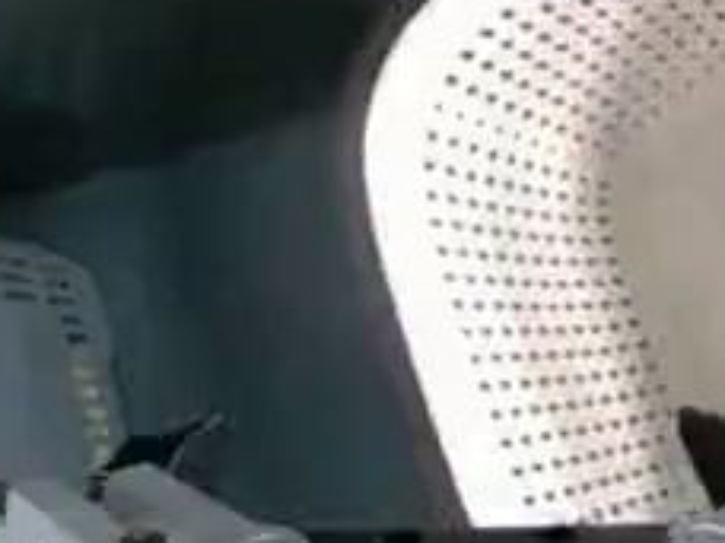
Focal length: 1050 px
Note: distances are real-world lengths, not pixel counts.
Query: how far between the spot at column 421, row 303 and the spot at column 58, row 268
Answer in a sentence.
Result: The direct distance between the spot at column 421, row 303 and the spot at column 58, row 268 works out to 46 centimetres.
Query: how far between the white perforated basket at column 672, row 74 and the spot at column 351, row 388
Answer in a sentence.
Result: The direct distance between the white perforated basket at column 672, row 74 and the spot at column 351, row 388 works out to 29 centimetres.
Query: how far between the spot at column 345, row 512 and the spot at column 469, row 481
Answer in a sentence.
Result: The direct distance between the spot at column 345, row 512 and the spot at column 469, row 481 works out to 26 centimetres.
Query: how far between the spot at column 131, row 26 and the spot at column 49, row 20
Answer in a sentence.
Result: The direct distance between the spot at column 131, row 26 and the spot at column 49, row 20 works out to 4 centimetres.
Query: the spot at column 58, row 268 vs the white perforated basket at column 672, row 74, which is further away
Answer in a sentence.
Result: Measured from the camera, the farther of the spot at column 58, row 268 and the white perforated basket at column 672, row 74 is the spot at column 58, row 268.
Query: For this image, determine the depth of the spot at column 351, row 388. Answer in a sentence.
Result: The z-distance from the camera to the spot at column 351, row 388 is 69 centimetres.
